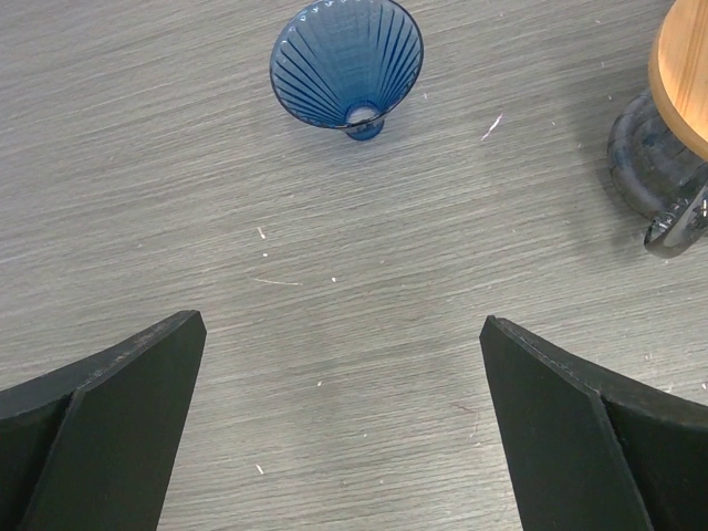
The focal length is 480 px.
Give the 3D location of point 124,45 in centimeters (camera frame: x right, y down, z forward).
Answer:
(-20.5, -19.7, 42.3)

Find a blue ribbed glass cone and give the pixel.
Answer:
(346,62)

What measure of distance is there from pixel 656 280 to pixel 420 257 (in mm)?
151

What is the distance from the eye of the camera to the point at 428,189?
0.35 meters

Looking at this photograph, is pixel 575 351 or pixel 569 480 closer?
pixel 569 480

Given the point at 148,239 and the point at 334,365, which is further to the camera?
the point at 148,239

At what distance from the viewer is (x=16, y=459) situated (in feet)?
0.21

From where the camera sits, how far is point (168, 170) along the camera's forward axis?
38.5 cm

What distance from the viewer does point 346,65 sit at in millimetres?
329

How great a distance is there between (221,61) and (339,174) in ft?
0.49

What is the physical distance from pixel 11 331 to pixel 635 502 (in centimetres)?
44.0

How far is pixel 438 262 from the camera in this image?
1.092 ft

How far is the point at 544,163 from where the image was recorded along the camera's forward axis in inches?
13.25

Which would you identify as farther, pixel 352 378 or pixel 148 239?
pixel 148 239

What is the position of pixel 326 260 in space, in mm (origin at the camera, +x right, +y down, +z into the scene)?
(-19, -4, 346)

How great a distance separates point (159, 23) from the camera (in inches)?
16.63

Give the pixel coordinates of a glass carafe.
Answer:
(674, 183)

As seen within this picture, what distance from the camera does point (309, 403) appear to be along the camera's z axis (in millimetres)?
325

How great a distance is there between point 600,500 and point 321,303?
0.876ft
